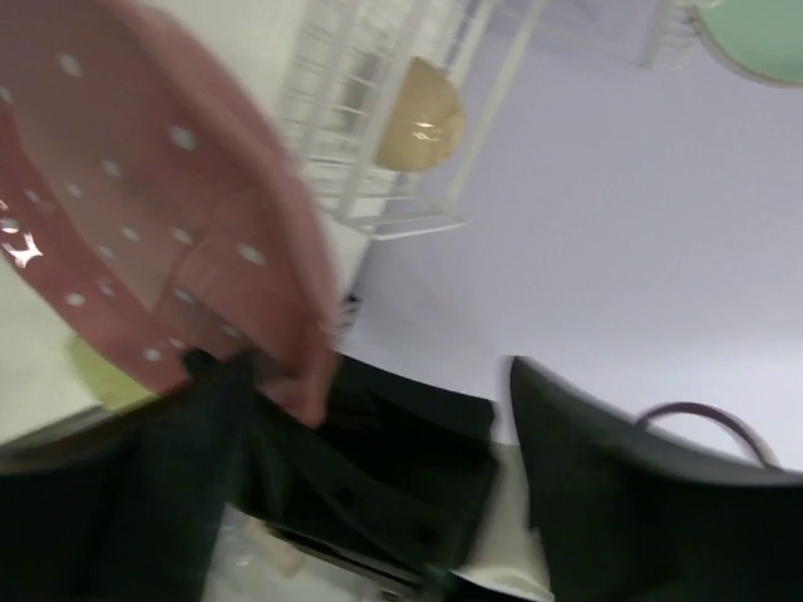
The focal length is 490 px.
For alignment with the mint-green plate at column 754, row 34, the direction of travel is right.
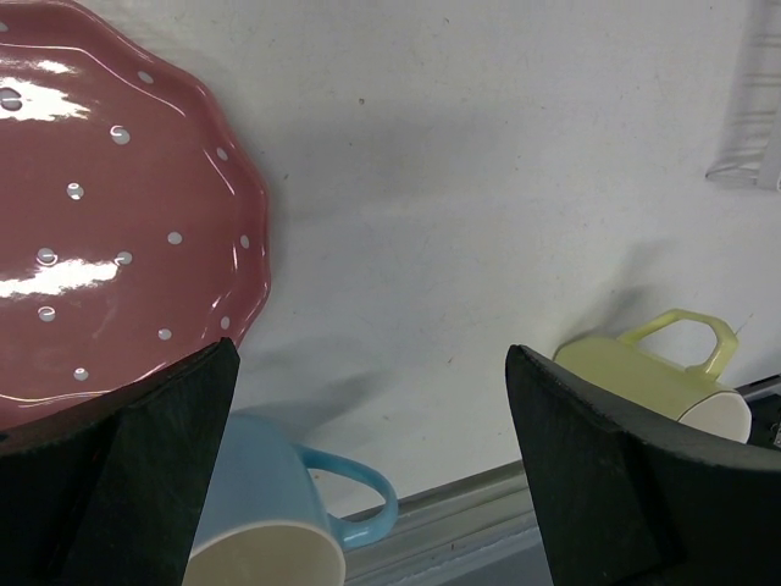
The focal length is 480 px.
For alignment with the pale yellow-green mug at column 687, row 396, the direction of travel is right.
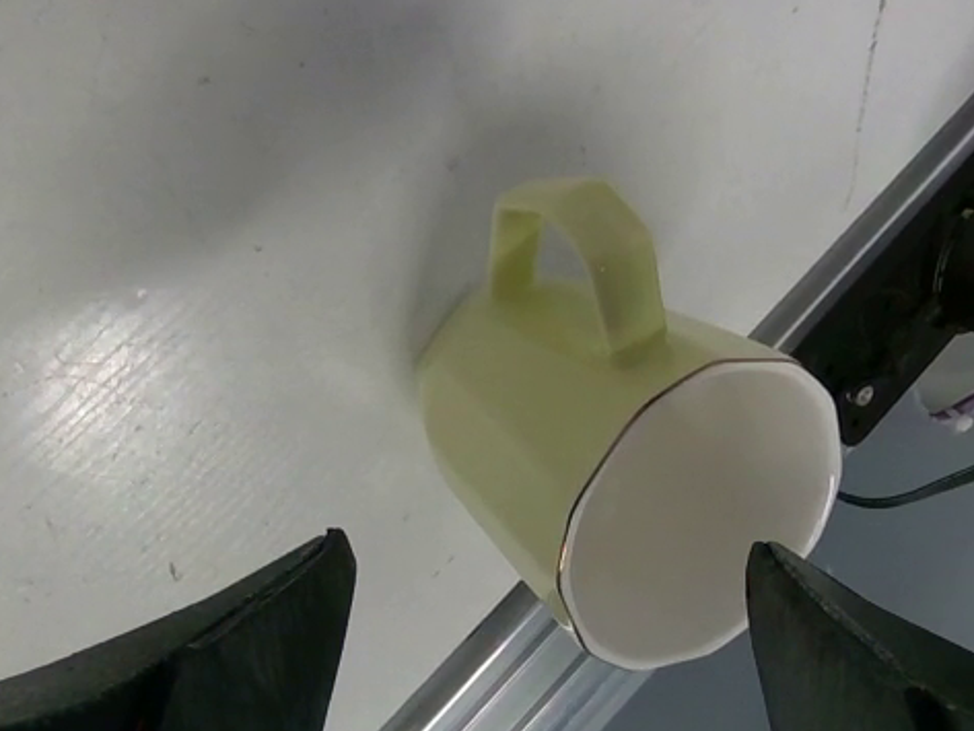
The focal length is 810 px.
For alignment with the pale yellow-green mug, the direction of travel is right.
